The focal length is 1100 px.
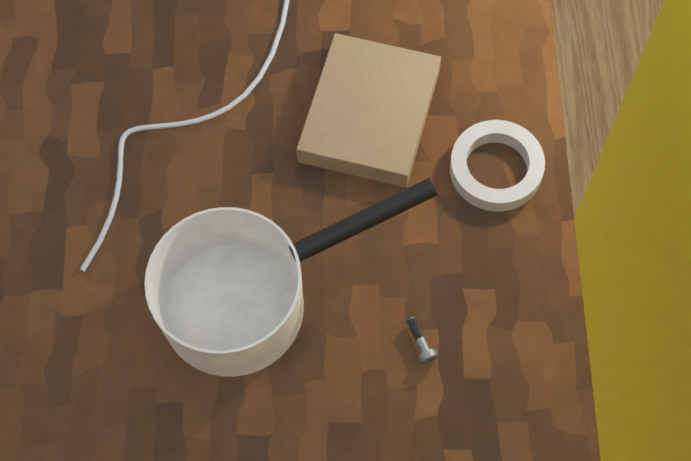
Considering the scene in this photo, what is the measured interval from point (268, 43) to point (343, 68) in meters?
0.121

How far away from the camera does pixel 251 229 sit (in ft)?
4.140

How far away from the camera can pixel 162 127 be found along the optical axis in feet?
4.501

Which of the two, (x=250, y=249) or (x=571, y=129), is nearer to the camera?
(x=250, y=249)

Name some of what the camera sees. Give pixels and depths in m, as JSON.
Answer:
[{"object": "bolt", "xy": [421, 343], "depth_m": 1.239}, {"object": "box", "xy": [369, 110], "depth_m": 1.343}]

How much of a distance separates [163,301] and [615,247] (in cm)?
92.8

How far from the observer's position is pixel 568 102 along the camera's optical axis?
2.462m

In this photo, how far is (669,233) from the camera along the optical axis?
1.570m

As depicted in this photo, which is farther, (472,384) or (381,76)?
(381,76)

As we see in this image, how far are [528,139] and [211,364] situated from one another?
468 millimetres

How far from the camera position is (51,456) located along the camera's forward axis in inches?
47.71

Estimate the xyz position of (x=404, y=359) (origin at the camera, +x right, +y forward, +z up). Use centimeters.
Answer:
(6.7, 124.9, -14.7)

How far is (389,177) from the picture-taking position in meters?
1.323

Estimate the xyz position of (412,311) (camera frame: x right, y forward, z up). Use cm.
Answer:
(7.8, 127.2, -9.4)

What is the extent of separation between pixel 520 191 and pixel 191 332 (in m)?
0.420

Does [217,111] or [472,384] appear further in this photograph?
[217,111]

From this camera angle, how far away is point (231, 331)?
126.2cm

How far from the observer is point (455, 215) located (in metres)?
1.321
